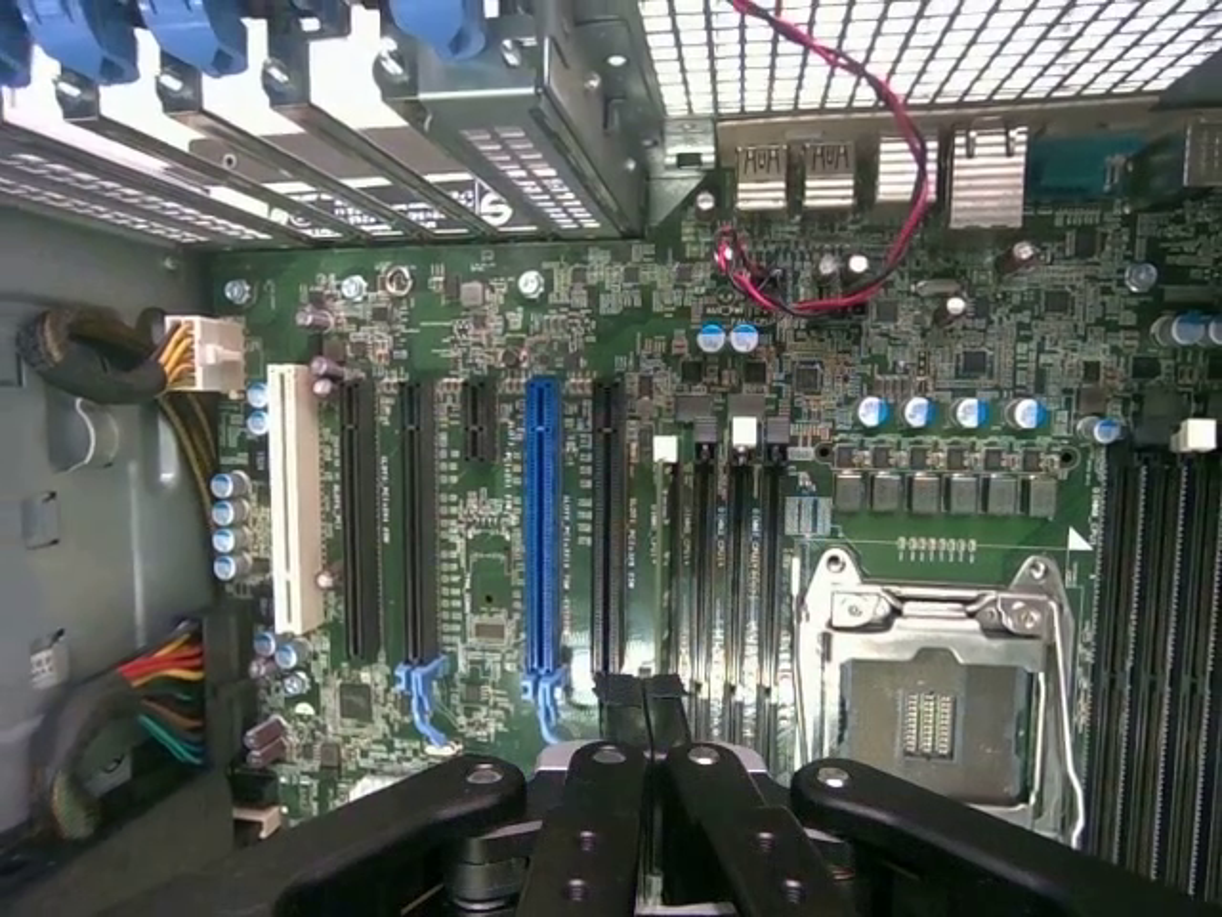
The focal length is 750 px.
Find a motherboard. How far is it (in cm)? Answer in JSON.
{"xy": [548, 469], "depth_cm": 22.9}
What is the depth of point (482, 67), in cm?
11.9
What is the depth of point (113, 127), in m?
0.140
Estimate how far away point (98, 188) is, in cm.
17.7
